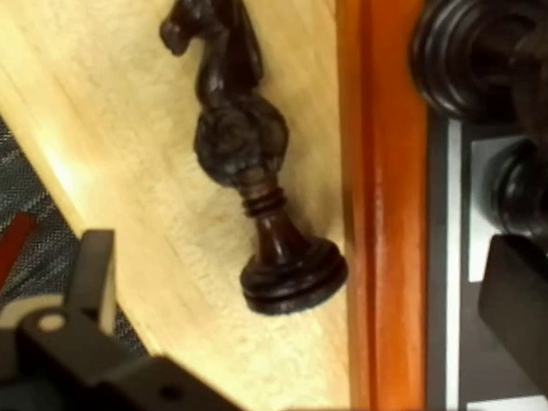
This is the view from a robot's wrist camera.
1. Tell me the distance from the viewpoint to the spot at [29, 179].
46.9 in
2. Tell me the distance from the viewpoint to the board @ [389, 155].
7.3 in
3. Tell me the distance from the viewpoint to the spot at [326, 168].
7.9 in
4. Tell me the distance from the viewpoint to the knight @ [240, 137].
6.7 in
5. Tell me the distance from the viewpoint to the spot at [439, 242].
7.7 in
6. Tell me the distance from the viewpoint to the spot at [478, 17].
6.3 in
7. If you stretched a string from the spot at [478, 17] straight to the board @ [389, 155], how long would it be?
1.7 in
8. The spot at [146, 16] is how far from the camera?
7.0 in
